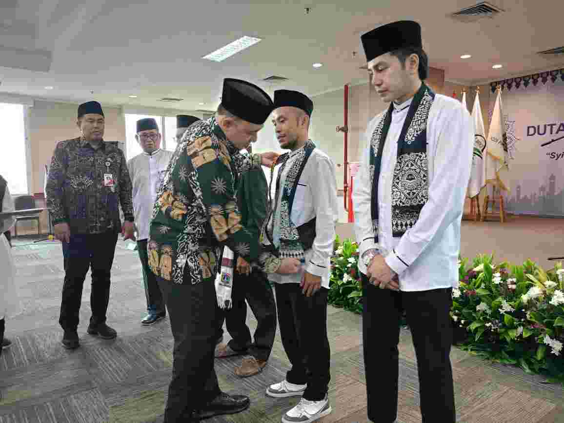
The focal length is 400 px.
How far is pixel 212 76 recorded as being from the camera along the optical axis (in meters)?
7.97

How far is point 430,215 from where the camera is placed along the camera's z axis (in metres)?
1.18

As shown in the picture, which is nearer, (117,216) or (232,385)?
(232,385)

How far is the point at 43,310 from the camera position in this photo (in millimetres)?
3547

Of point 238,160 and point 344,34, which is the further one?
point 344,34

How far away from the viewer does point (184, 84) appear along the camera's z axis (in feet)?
28.6

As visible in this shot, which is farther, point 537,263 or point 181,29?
point 181,29

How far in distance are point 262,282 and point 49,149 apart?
386 inches

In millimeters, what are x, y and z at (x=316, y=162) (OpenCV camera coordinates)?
(147, -209, 1713)

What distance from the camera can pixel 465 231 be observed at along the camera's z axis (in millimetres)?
5773

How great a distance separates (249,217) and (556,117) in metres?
8.57

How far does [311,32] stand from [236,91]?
4820 millimetres

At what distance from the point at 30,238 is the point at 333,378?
8.72 metres

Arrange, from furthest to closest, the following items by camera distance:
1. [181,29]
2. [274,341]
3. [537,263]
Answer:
[181,29] > [537,263] > [274,341]

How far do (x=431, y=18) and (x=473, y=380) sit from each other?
14.8 feet

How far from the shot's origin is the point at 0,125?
9594 mm

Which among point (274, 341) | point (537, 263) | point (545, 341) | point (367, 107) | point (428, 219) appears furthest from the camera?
point (367, 107)

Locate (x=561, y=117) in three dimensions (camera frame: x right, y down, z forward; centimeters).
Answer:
(550, -184, 786)

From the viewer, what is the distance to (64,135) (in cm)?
1027

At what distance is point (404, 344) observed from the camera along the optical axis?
8.57 feet

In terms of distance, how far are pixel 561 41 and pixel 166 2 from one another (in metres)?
5.78

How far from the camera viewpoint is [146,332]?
9.75ft

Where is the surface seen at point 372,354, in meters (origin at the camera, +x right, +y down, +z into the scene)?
(0.32, 0.51, 1.42)
